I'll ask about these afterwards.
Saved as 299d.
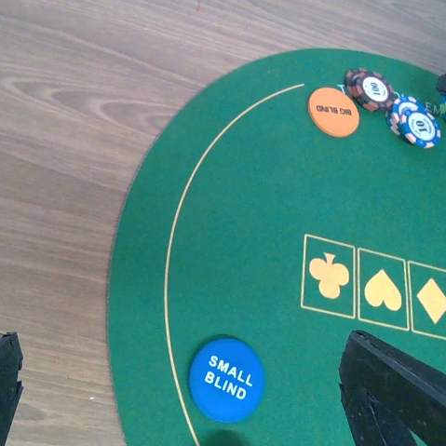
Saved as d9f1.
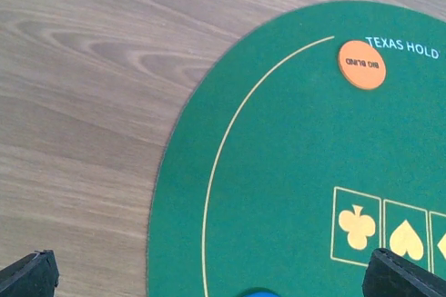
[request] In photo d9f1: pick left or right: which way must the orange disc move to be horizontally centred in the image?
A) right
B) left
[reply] B)
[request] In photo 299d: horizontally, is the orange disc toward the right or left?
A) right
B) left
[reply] A)
